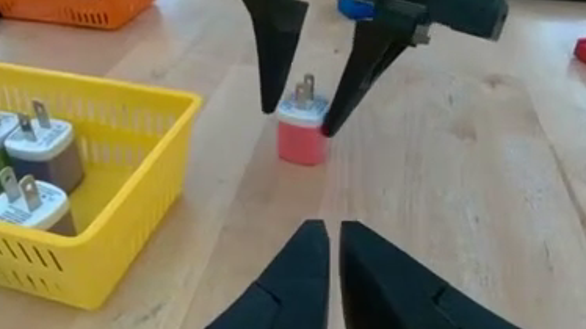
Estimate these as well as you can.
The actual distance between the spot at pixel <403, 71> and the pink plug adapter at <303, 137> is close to 6 in.
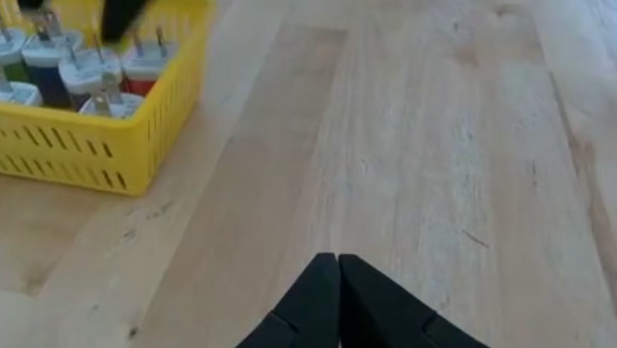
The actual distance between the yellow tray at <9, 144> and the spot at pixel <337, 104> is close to 7 in.
